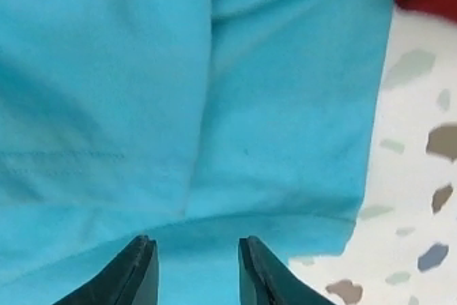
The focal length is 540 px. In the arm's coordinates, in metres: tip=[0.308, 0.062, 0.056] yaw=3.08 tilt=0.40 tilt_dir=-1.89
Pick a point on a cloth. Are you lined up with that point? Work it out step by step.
Cloth: pixel (31, 59)
Where the gripper would land: (183, 172)
Error right in the picture ≈ -0.047 m
Error up in the picture ≈ 0.042 m
Picture right, in the arm's axes = (cos(yaw), sin(yaw)) = (cos(3.08), sin(3.08)) = (-0.998, 0.062)
Picture up, in the arm's axes = (-sin(yaw), cos(yaw)) = (-0.062, -0.998)
Move = error right · picture right + error up · picture up = -0.047 · (-0.998, 0.062) + 0.042 · (-0.062, -0.998) = (0.044, -0.045) m
Goal = tip + move = (0.308, 0.062) + (0.044, -0.045) = (0.352, 0.017) m
Distance to move = √(0.044² + (-0.045)²) = 0.063 m
Lined up (within 0.02 m)? 0.063 ≥ 0.02, so no
